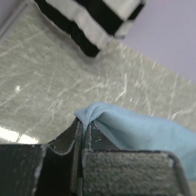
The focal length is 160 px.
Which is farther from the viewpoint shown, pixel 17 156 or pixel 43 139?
pixel 43 139

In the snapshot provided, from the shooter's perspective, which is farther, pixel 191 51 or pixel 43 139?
pixel 191 51

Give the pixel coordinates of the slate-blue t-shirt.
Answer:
[147, 134]

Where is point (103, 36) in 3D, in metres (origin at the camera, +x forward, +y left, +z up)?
(0.470, -0.017, 0.181)

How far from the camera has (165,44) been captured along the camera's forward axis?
2.426 feet

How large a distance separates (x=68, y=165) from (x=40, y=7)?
0.611 meters

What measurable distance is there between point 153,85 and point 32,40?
0.546m

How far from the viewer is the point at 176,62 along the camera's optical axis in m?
0.810

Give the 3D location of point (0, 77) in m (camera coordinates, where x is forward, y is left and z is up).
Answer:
(0.460, 0.287, 0.060)

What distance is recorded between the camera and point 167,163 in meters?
0.031

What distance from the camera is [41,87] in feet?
1.650

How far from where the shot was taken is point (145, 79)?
73.8 cm

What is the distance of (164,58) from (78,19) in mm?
507

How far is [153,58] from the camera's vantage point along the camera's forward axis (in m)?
0.816

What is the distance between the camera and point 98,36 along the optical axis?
1.563ft

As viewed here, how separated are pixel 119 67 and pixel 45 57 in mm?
313

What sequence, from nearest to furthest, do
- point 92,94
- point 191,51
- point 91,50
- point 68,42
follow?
point 91,50
point 92,94
point 68,42
point 191,51

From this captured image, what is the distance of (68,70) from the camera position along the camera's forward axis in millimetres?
573
